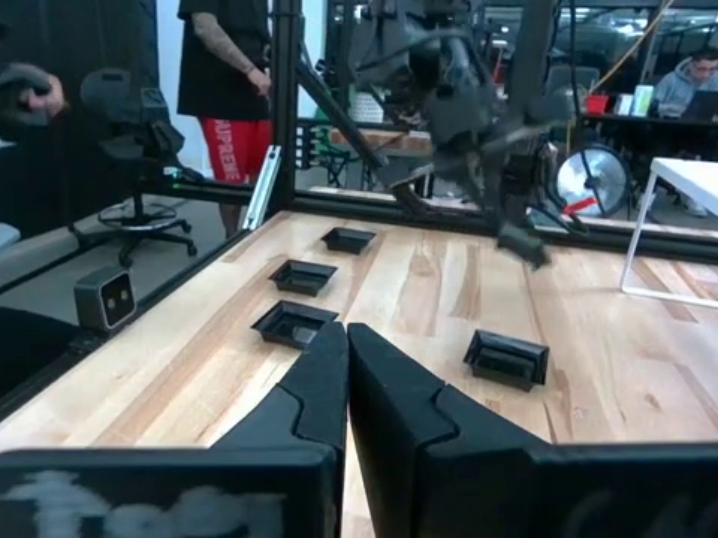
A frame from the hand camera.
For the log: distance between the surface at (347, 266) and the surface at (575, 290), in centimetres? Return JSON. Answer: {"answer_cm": 27.2}
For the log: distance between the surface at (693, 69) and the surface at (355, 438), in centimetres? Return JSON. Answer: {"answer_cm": 448.6}
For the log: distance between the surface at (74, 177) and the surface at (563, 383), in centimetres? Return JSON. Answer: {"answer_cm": 358.1}
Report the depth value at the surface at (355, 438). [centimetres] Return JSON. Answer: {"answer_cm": 9.5}
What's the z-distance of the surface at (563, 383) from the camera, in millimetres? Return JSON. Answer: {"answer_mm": 414}
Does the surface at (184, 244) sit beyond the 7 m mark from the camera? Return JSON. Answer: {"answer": false}
